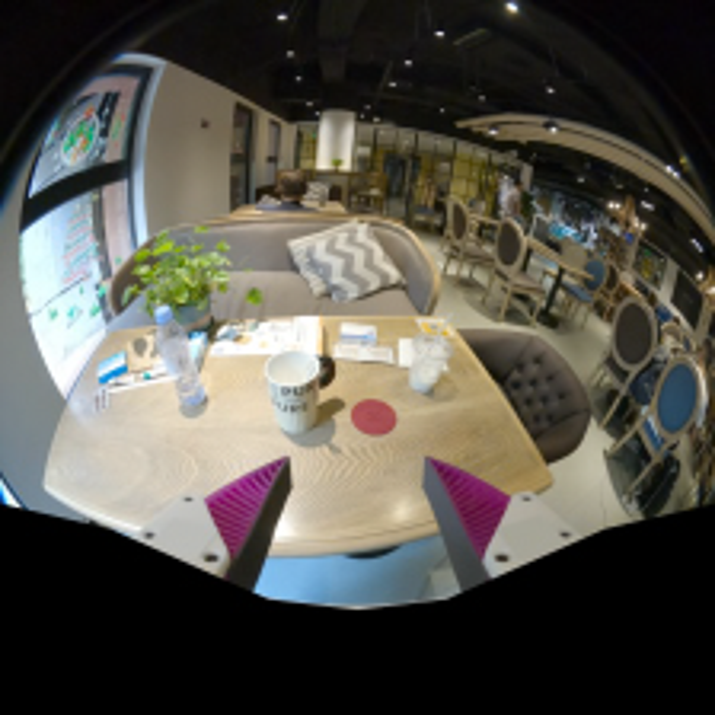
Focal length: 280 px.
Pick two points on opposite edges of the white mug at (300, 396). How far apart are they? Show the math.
Real size ≈ 13.9 cm
Edges: (300, 352), (300, 432)
Apparent size = 432 - 352 = 80 px
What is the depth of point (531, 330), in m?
2.379
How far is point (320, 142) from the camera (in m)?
3.797
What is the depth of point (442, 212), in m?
5.525
